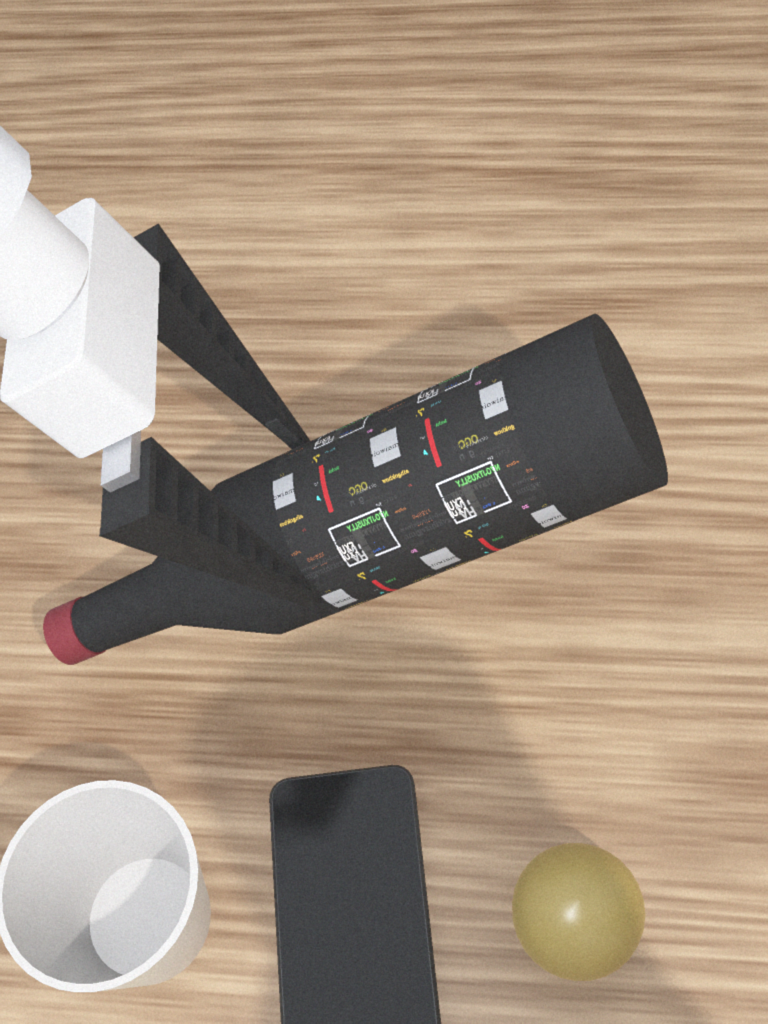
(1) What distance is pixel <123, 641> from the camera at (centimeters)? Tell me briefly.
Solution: Roughly 59.5 centimetres.
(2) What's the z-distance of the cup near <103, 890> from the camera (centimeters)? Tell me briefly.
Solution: 58.1 centimetres from the camera.
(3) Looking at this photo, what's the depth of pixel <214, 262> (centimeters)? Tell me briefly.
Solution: Approximately 76.1 centimetres.
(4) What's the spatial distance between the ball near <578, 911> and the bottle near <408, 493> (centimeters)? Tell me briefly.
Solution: Estimated: 18.5 centimetres.
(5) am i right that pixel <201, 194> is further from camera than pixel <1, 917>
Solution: Yes.
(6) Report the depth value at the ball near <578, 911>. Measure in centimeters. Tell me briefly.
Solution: 50.6 centimetres from the camera.
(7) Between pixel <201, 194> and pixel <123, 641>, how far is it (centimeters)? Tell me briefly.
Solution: Roughly 32.8 centimetres in a straight line.
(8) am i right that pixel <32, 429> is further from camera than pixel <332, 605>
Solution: Yes.
